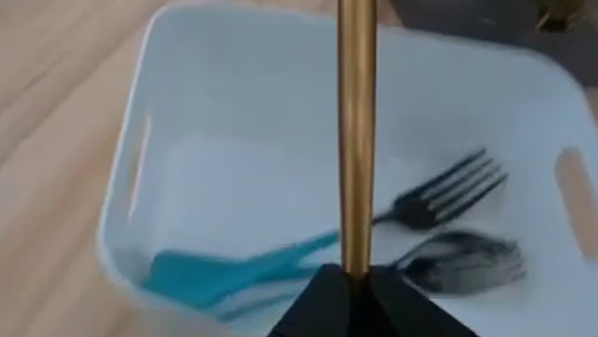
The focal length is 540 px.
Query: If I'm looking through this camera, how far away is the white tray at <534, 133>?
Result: 10.6 inches
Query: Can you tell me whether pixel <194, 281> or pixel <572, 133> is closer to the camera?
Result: pixel <194, 281>
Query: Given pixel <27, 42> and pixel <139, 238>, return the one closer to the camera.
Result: pixel <139, 238>
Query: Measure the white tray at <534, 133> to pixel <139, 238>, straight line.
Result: 7.8 inches
